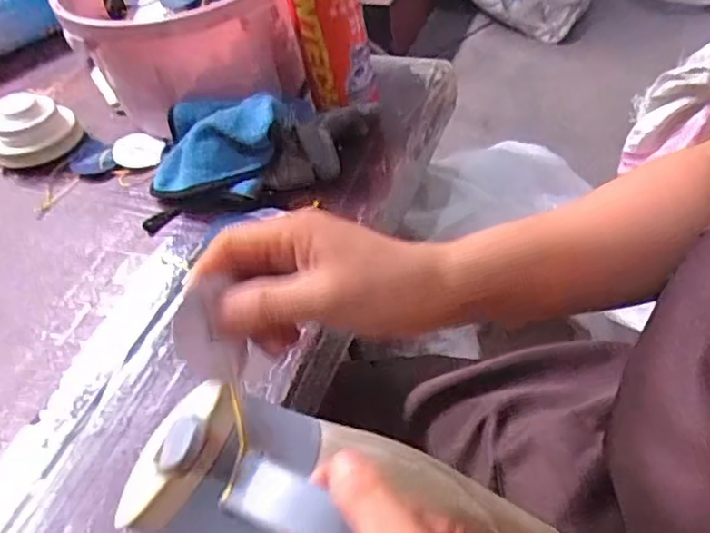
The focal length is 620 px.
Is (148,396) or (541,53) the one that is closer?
(148,396)

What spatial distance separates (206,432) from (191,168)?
1.031 ft

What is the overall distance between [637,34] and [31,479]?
1830mm

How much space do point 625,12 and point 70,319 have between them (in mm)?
1767

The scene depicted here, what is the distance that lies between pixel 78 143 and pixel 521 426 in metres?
0.513

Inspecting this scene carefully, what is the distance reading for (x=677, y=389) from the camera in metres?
0.257

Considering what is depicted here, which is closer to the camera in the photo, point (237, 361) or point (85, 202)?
point (237, 361)

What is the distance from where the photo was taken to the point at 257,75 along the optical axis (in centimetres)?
62.7

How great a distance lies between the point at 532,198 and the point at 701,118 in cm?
21.2

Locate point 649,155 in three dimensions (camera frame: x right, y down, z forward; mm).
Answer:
(347, -130, 696)

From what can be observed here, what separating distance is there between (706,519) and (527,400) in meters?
0.284

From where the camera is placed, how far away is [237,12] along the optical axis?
1.829 ft

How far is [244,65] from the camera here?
2.003 feet

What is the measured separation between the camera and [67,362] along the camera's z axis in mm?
497

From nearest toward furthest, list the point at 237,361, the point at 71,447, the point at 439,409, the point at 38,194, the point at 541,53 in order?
the point at 237,361 < the point at 71,447 < the point at 439,409 < the point at 38,194 < the point at 541,53

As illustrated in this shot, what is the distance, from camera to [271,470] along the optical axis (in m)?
0.279

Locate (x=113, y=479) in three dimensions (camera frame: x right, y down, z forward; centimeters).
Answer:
(-15.2, 13.8, 41.9)

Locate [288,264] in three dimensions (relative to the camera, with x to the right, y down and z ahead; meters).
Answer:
(-0.031, 0.000, 0.316)

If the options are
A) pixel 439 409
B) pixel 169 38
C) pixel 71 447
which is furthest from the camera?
pixel 169 38

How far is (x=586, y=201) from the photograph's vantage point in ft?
1.170

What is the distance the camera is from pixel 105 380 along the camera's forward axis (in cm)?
47.8

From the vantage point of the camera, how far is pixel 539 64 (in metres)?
1.711
